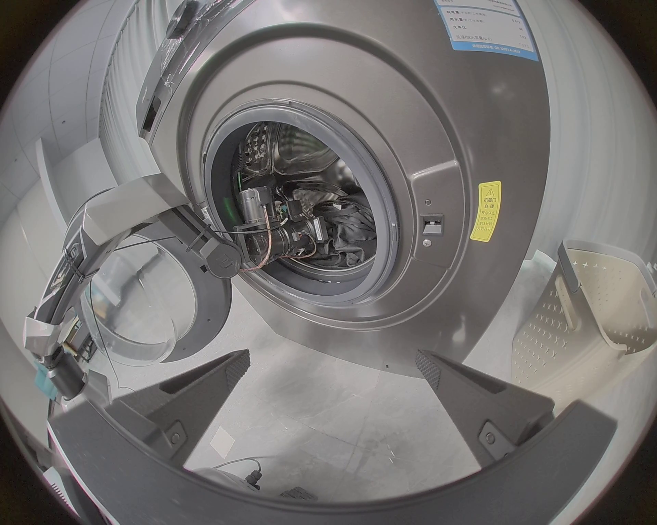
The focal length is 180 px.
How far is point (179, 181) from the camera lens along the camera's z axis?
26.9cm

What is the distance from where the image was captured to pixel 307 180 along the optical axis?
0.496 meters

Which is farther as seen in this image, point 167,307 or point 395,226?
point 167,307

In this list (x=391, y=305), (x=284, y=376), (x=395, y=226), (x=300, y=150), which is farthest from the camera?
(x=284, y=376)

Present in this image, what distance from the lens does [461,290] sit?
0.171 meters

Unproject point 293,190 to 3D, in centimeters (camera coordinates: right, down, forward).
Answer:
(-11.4, -23.2, 54.8)

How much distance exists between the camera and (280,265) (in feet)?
1.288

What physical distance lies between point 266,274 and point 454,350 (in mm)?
394

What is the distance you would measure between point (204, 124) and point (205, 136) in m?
0.018

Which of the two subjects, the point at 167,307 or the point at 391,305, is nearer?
the point at 391,305

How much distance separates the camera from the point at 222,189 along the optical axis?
0.887 feet

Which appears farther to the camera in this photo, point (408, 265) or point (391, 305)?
point (391, 305)

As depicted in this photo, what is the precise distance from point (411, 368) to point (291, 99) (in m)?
0.527

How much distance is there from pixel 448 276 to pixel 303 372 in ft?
1.765

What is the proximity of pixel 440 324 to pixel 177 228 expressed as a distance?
0.393 m

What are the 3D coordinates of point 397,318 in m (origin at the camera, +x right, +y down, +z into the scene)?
(0.107, 0.087, 0.258)

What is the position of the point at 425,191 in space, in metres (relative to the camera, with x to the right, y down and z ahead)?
(0.082, -0.060, 0.134)

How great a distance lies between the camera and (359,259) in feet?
1.092

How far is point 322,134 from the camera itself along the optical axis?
0.134 metres

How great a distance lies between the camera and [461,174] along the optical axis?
4.23 inches

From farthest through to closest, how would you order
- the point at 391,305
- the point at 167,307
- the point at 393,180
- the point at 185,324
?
the point at 185,324 > the point at 167,307 > the point at 391,305 > the point at 393,180

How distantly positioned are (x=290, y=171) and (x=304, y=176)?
0.174 feet

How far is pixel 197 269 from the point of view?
0.322 metres
